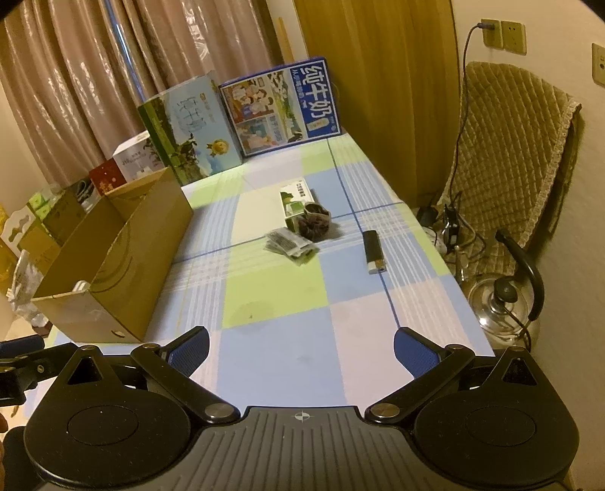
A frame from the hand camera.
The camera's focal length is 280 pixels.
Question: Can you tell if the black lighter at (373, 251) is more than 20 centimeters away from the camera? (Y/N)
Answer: Y.

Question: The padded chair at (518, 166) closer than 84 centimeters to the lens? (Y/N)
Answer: Y.

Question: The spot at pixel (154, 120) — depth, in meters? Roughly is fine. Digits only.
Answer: 0.59

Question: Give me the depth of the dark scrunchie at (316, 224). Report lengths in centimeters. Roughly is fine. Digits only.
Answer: 43

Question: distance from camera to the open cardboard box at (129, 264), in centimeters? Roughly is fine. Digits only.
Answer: 38

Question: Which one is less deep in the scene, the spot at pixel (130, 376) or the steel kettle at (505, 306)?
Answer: spot at pixel (130, 376)

